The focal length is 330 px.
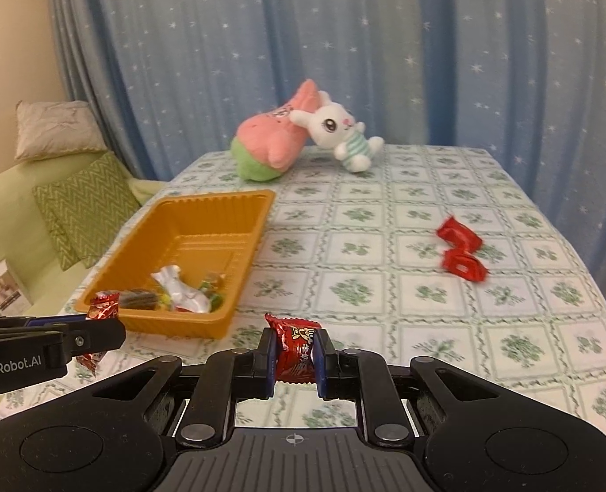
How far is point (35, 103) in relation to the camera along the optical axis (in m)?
1.075

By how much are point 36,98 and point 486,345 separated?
1.940 m

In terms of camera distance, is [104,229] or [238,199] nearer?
[238,199]

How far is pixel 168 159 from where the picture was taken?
1.372m

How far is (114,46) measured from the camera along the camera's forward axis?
107.2 centimetres

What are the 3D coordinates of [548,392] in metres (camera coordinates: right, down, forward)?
(0.250, 0.144, 0.241)

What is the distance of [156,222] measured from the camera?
0.513m

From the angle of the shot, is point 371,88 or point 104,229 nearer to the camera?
point 371,88

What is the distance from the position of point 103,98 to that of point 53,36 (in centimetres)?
58.7

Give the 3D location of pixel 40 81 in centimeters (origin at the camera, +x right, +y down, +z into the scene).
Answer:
(-132.1, -85.8, 112.4)

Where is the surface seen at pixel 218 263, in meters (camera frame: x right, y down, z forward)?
(-0.124, 0.026, 0.479)

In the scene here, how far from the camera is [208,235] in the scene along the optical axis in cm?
54.3

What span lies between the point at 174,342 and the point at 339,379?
0.325 metres

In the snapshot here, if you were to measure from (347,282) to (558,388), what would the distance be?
0.953 feet

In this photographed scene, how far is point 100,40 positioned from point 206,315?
1487 mm

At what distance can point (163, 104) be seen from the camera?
1198mm

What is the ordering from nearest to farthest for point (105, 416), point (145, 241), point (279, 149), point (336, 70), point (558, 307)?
point (105, 416) < point (558, 307) < point (145, 241) < point (279, 149) < point (336, 70)

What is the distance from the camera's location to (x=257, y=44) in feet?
2.954

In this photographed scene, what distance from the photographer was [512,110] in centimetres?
71.0

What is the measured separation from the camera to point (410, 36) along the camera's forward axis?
2.123 ft

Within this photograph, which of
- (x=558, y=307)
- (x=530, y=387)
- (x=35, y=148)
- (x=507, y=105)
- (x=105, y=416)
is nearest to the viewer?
(x=105, y=416)

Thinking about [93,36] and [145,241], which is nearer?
[145,241]

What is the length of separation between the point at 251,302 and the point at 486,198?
45.9 centimetres
